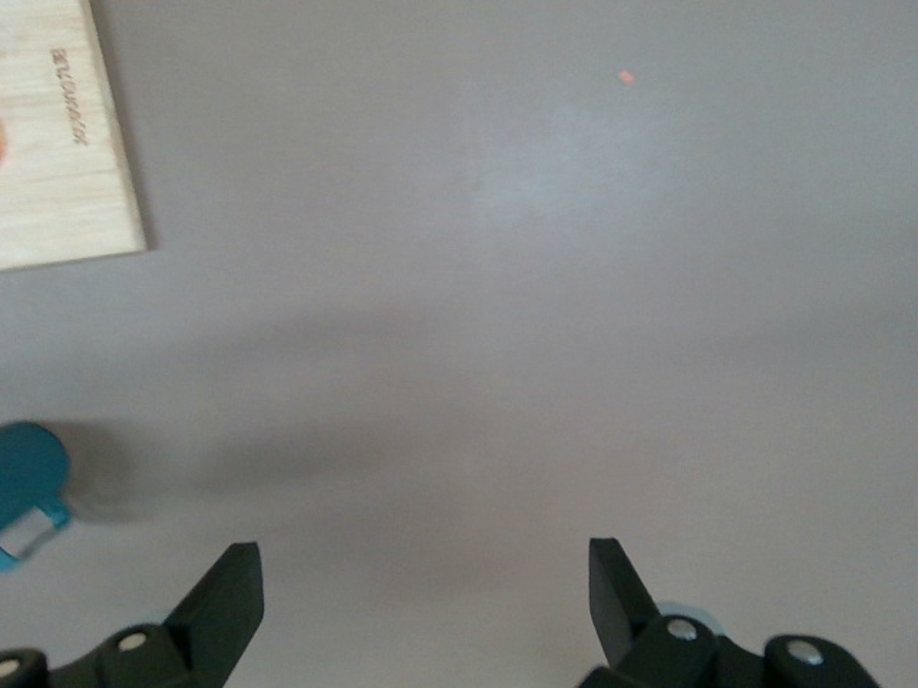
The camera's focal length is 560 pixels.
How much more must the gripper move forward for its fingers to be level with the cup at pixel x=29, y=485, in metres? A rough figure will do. 0.27
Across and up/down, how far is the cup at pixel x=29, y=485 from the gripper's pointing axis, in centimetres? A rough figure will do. 33 to the left, 8 down
